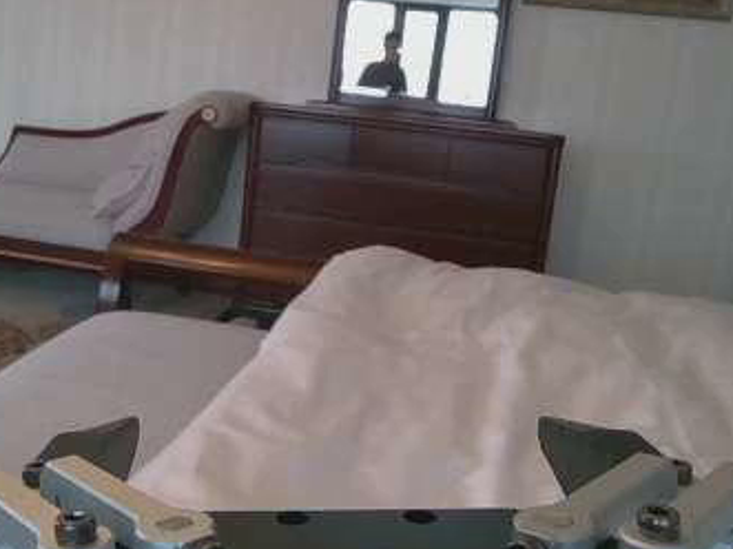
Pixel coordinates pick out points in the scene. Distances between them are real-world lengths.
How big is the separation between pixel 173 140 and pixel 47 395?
6.102 ft

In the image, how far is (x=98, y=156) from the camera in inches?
142.52

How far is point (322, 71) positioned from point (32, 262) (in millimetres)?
1412

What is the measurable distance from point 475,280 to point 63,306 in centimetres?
210.7

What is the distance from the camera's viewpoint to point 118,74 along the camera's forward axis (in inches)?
145.87

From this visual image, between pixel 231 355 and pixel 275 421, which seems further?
pixel 231 355

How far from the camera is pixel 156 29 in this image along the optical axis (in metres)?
3.656

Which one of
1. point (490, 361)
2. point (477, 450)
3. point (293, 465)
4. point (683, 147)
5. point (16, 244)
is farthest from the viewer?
point (683, 147)

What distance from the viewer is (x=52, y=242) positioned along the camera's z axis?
309.9cm

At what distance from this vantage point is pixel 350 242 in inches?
129.13

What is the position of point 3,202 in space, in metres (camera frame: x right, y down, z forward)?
(-1.410, -0.279, 3.270)

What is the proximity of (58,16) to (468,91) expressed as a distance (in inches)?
71.05

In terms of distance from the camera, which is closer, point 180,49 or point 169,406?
point 169,406

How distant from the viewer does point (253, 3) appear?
3.601m

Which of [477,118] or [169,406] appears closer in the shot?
[169,406]

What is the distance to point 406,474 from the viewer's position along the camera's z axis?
0.774 m

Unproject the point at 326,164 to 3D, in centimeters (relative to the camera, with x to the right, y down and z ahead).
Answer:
(-15.3, -41.0, 323.7)

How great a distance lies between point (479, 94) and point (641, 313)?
2.164 metres

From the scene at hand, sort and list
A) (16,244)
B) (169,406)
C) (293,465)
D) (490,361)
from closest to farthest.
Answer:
1. (293,465)
2. (490,361)
3. (169,406)
4. (16,244)

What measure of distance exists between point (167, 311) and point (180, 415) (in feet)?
7.317

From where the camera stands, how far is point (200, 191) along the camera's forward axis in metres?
3.317

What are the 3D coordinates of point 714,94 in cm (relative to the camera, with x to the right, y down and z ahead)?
(136.1, -71.5, 352.5)

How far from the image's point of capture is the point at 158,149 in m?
3.080
